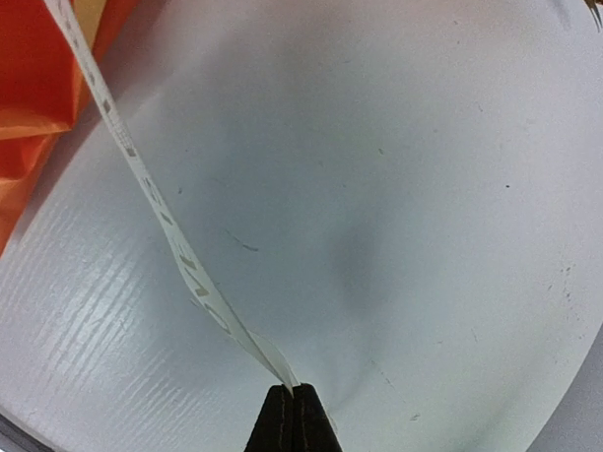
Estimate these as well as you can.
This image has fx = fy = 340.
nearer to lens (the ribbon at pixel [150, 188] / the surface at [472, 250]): the ribbon at pixel [150, 188]
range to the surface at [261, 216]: 0.137 m
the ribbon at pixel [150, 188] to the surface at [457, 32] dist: 0.184 m
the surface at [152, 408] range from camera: 0.129 m
